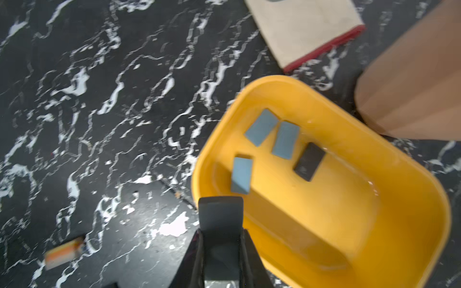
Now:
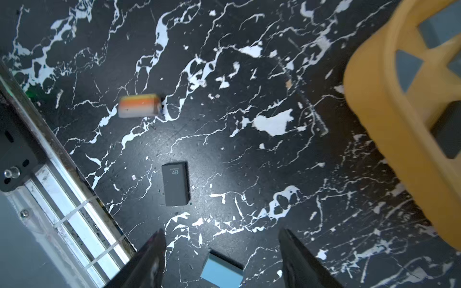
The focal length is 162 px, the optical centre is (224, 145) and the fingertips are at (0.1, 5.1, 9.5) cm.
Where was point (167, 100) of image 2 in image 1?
[88, 236]
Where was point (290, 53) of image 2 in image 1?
[171, 173]
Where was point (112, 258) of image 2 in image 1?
out of view
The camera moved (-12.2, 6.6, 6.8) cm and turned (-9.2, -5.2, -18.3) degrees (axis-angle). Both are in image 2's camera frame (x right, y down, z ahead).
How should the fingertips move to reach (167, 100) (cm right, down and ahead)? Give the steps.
Match in image 1: (88, 236)
Lens distortion: small
Corrected for the turn = (88, 236) rotated by (9.2, 5.2, 18.3) degrees = (102, 162)
Parallax in x = 102 - 167 = -65 px
Pixels from centre = 102 - 224 = -122 px
Depth = (focal length * move right - pixels from centre * move ahead) / parallax = (162 * (-12.2) - (-122) * 6.8) / (-65) = (-1976.4 - (-829.6)) / (-65) = -1146.8 / (-65) = 17.6 cm
Right of the camera ~ -6.2 cm
Down from the camera ~ -4.6 cm
Offset = (right, down, depth) - fingertips = (-6.2, -4.6, 17.6) - (0.1, 5.1, 9.5) = (-6.3, -9.7, 8.1) cm
Between the fingers? no
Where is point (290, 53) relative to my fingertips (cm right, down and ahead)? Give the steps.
Match in image 1: (171, 173)
Lens distortion: small
Corrected for the turn = (171, 173) rotated by (9.2, 5.2, 18.3) degrees = (185, 132)
Parallax in x = 185 - 290 = -105 px
Pixels from centre = 185 - 224 = -39 px
Depth = (focal length * move right - pixels from centre * move ahead) / parallax = (162 * (-12.2) - (-39) * 6.8) / (-105) = (-1976.4 - (-265.2)) / (-105) = -1711.2 / (-105) = 16.3 cm
Right of the camera ~ 6.7 cm
Down from the camera ~ -8.7 cm
Offset = (right, down, depth) - fingertips = (6.7, -8.7, 16.3) - (0.1, 5.1, 9.5) = (6.6, -13.8, 6.8) cm
Between the fingers? no
